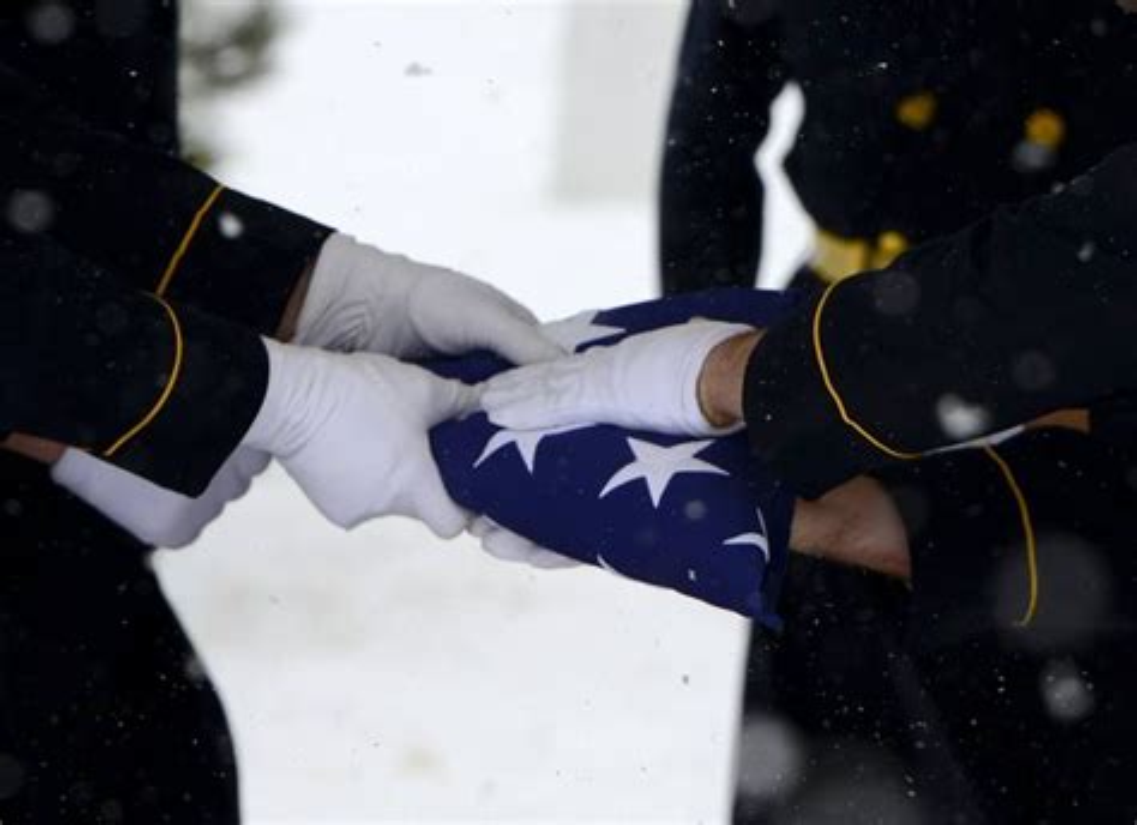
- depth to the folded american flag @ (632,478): 197 cm.
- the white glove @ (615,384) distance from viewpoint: 201 cm.
